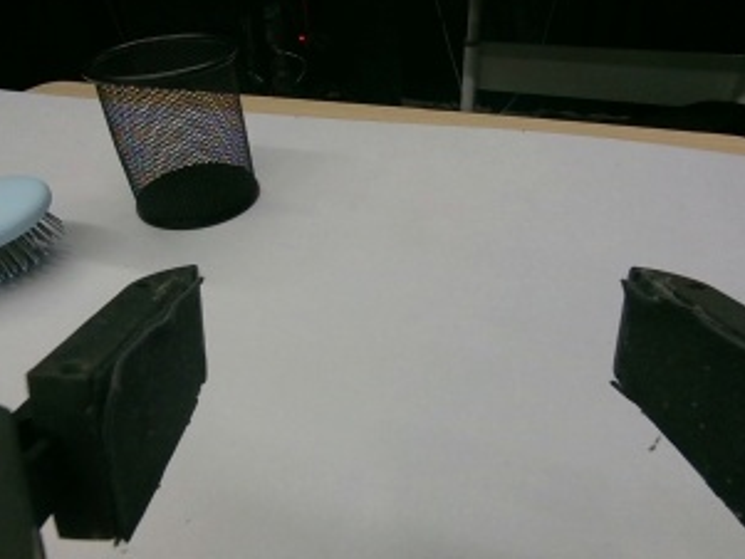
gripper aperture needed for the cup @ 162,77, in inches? 2.9 in
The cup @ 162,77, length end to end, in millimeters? 126 mm
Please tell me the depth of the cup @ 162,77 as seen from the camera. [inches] 11.1 in
